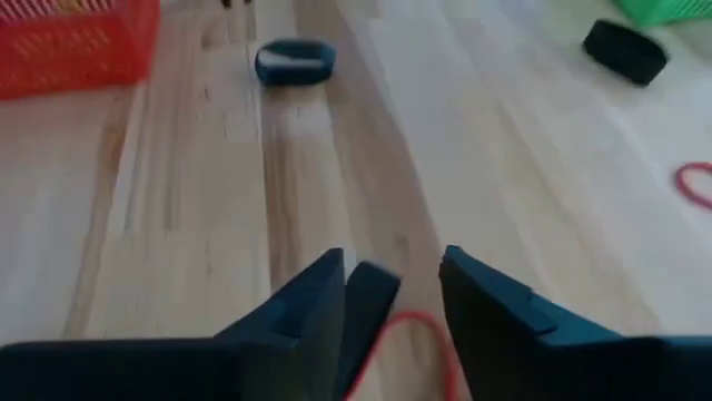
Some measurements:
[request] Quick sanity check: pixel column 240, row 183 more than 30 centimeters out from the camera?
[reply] nope
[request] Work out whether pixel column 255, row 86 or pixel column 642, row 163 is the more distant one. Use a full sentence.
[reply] Depth comparison of pixel column 255, row 86 and pixel column 642, row 163: the farther is pixel column 255, row 86.
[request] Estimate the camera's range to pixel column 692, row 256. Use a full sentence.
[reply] The range from the camera to pixel column 692, row 256 is 18.0 centimeters.
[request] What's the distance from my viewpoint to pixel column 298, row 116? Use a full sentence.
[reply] The range from the camera to pixel column 298, row 116 is 23.7 centimeters.
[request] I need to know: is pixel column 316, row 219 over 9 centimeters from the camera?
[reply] yep
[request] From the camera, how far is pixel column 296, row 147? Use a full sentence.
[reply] Along the camera's viewing axis, pixel column 296, row 147 is 22.3 centimeters out.
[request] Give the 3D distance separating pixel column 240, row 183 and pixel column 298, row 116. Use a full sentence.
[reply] The 3D distance between pixel column 240, row 183 and pixel column 298, row 116 comes to 6.0 centimeters.
